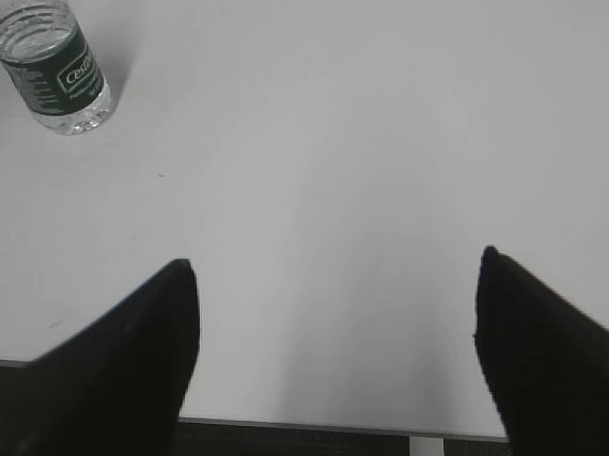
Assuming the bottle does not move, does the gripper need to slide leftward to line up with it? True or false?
True.
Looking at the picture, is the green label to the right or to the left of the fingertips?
Left.
